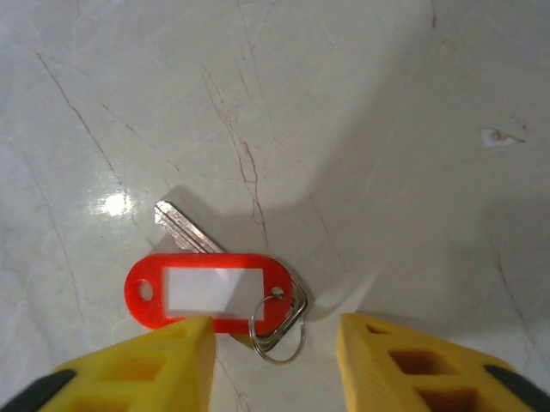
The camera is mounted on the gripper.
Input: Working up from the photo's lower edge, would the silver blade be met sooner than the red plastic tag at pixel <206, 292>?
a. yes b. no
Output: b
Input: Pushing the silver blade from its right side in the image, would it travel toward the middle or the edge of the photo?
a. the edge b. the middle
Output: a
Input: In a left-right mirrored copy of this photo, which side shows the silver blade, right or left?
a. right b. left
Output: a
